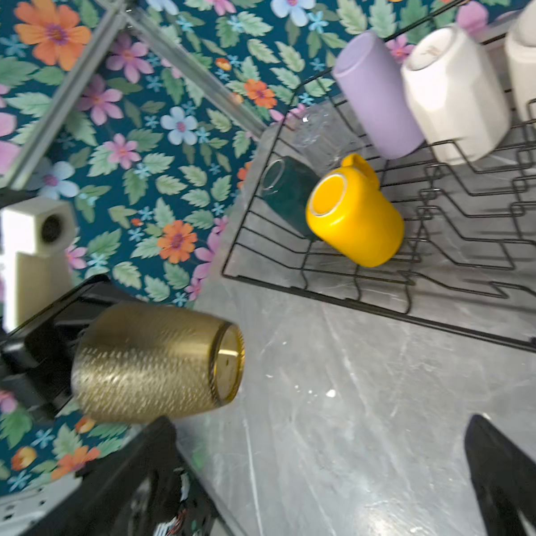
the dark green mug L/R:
left
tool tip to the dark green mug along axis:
32.4 cm
